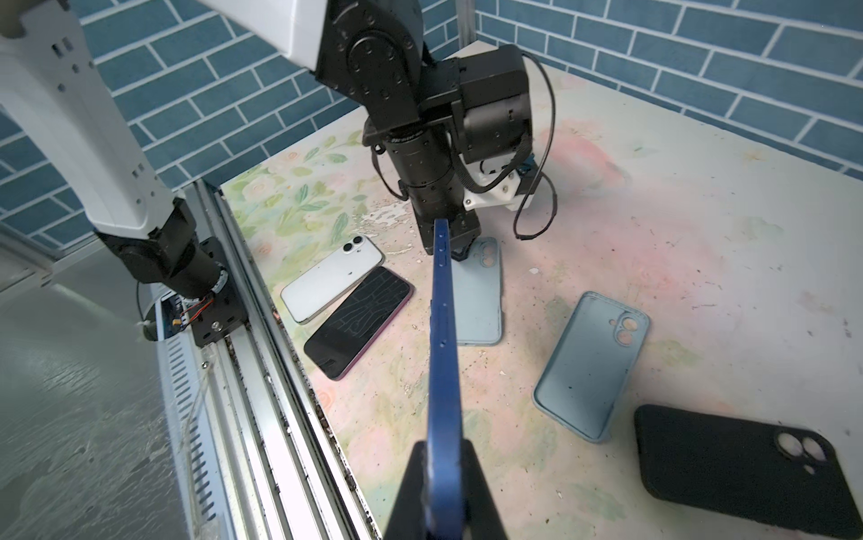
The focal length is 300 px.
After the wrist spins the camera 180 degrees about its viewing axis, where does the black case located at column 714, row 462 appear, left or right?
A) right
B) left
B) left
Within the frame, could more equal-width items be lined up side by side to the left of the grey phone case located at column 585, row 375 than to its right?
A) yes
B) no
A) yes
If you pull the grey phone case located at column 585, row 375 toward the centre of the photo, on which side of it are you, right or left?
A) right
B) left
B) left
